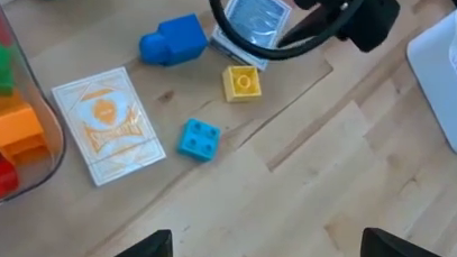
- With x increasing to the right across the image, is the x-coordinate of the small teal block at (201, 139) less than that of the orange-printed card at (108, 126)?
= no
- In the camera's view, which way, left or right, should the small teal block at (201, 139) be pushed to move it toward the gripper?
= right
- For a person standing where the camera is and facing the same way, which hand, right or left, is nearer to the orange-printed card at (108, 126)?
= left
